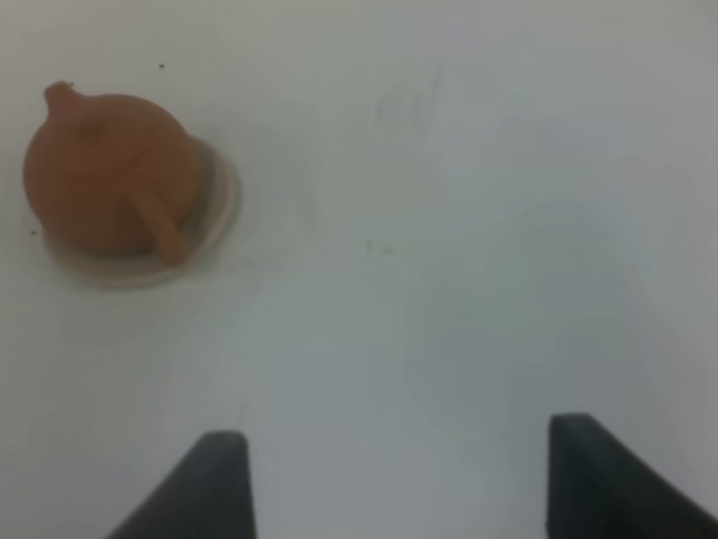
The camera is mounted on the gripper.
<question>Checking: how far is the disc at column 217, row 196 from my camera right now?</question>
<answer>45.7 centimeters.</answer>
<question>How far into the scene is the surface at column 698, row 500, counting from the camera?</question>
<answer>33.3 centimeters.</answer>
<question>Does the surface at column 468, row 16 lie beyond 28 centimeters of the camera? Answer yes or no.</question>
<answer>Yes.</answer>
